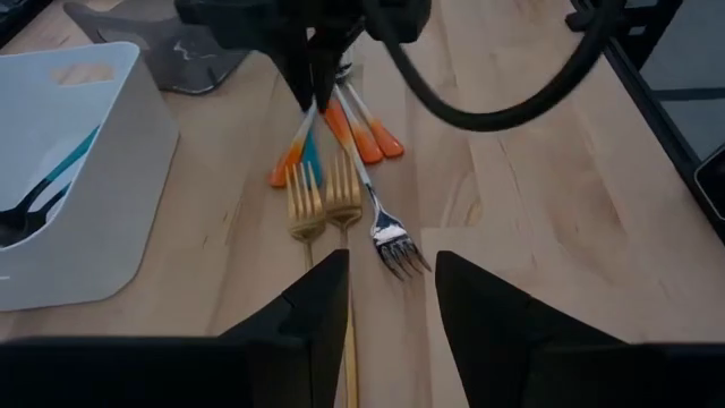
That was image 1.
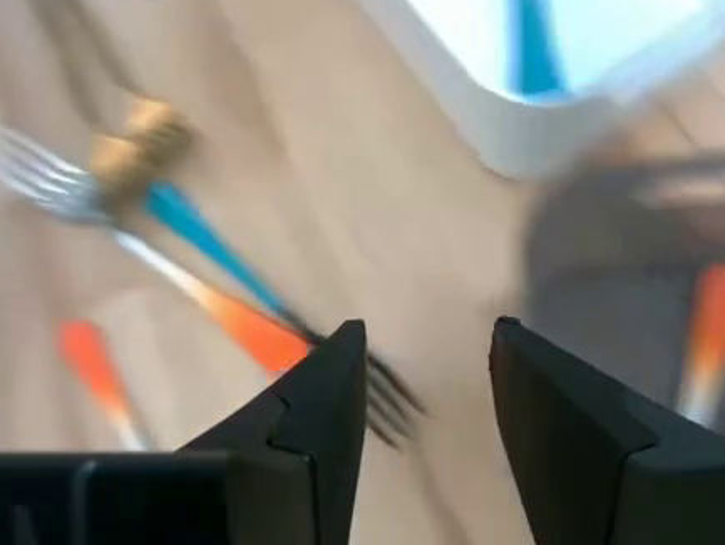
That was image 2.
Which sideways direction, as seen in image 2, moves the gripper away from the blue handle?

right

